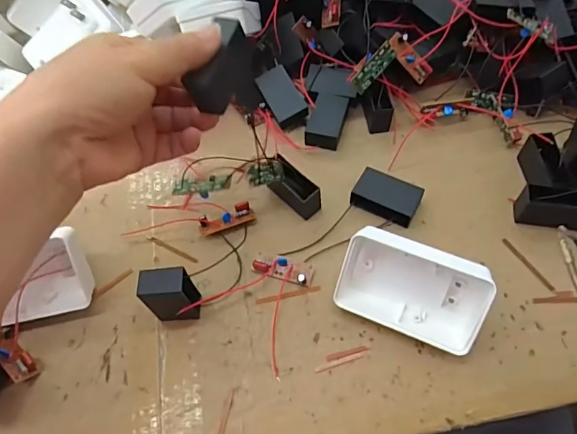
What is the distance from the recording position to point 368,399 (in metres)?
0.281

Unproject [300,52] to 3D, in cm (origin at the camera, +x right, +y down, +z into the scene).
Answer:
(1.1, -15.3, 41.4)

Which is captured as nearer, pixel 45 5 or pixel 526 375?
pixel 526 375

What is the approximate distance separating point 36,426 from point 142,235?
0.469ft

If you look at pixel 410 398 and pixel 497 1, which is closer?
pixel 410 398

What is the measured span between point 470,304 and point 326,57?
250mm

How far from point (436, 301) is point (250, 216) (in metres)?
0.149

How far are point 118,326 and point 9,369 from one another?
7.0 centimetres

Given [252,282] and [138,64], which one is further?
[252,282]

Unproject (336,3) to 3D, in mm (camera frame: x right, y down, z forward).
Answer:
(44, -191, 401)

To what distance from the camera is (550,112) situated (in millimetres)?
396

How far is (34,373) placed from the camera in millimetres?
297

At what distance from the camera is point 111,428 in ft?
0.913

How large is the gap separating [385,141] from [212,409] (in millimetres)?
251

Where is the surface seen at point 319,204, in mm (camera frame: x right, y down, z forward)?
(24, -10, 352)

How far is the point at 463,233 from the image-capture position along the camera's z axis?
33.9 centimetres

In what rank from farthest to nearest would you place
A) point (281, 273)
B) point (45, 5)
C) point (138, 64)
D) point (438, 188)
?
point (45, 5), point (438, 188), point (281, 273), point (138, 64)

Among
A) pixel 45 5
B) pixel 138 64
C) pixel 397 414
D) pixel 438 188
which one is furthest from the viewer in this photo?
pixel 45 5

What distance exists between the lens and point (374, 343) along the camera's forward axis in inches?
11.74

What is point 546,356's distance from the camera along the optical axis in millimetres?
289

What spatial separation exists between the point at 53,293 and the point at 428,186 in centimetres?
29.6

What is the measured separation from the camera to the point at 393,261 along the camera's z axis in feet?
0.992

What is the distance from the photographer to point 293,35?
0.416m
